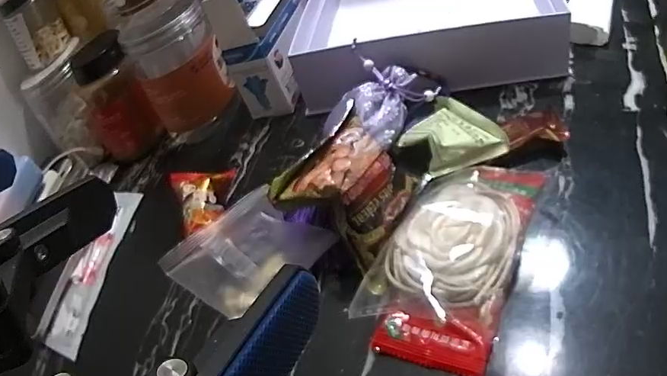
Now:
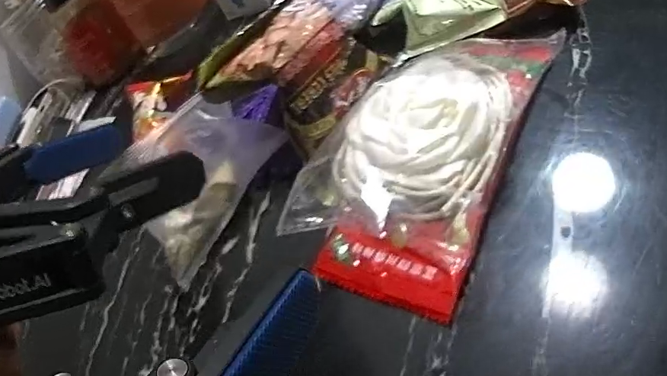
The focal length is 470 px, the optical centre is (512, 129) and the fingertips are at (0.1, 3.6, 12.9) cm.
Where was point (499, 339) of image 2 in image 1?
out of view
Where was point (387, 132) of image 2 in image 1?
[428, 243]
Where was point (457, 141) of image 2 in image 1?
[481, 251]
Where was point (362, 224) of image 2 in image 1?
[409, 310]
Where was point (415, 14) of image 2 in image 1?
[439, 146]
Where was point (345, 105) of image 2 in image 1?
[391, 219]
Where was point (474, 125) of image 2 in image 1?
[493, 241]
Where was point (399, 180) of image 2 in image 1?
[441, 279]
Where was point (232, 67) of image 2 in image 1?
[303, 185]
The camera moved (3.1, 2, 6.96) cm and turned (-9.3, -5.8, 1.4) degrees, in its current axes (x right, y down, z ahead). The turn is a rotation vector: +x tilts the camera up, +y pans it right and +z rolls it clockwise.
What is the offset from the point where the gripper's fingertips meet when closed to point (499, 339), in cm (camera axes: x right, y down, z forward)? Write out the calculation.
Same point in image 1: out of view, so can't triangulate
Estimated depth ≈ 15.0 cm
Right of the camera ≈ -0.4 cm
Down from the camera ≈ 7.2 cm
From the fingertips = (right, down, depth) - fingertips = (-0.4, 7.2, 15.0) - (0.1, 3.6, 12.9) = (-0.5, 3.6, 2.1) cm
Between the fingers? no
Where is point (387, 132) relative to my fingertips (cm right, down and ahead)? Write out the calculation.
Same point in image 1: (428, 243)
Lens distortion: small
Corrected for the turn = (428, 243) rotated by (9.3, 5.8, -1.4) degrees = (480, 165)
Disparity in x = 480 - 387 = 93 px
Pixels from centre = 480 - 512 = -32 px
Depth = (focal length * move right - pixels from centre * move ahead) / disparity = (470 * 3.1 - (-32) * 6.96) / 93 = (1457 - (-222.72)) / 93 = 1679.72 / 93 = 18.1 cm
Right of the camera = (x - centre x) * depth / focal length = (387 - 512) * 18.1 / 470 = -4.8 cm
Down from the camera = (y - centre y) * depth / focal length = (132 - 129) * 18.1 / 470 = 0.1 cm
From the fingertips = (right, down, depth) - fingertips = (-4.8, 0.1, 18.1) - (0.1, 3.6, 12.9) = (-4.9, -3.5, 5.2) cm
Between the fingers? no
